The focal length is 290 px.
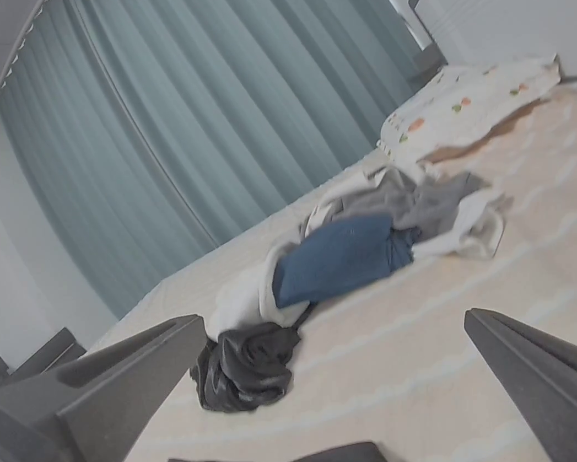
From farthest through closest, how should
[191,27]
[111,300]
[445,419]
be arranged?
[111,300] > [191,27] > [445,419]

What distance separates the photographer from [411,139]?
0.56 meters

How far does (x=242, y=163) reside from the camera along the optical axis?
5.457ft

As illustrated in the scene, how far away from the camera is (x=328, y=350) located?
32.9 cm

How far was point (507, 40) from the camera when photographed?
0.45m

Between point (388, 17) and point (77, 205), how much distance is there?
2680 millimetres

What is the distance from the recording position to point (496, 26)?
45.2 centimetres

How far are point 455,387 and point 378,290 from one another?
0.18 meters

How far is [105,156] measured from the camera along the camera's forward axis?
74.46 inches

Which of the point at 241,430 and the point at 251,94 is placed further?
the point at 251,94

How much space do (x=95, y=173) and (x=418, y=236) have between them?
235.9 centimetres

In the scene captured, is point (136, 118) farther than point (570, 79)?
Yes

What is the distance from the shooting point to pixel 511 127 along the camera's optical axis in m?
0.42

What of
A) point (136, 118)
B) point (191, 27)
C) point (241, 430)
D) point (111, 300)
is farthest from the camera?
point (111, 300)

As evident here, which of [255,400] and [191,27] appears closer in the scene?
[255,400]

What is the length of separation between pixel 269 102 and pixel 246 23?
0.47 m

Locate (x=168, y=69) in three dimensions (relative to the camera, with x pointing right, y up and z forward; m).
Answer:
(-0.761, 0.943, 1.519)

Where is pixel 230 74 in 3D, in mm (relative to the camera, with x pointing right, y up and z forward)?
(-351, 862, 1450)

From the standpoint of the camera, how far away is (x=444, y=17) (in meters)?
0.67

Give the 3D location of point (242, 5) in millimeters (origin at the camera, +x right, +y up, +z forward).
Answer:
(-293, 1206, 1266)

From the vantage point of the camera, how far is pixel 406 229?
350 mm

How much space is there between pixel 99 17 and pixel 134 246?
1696 mm

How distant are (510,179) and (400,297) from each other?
0.23m
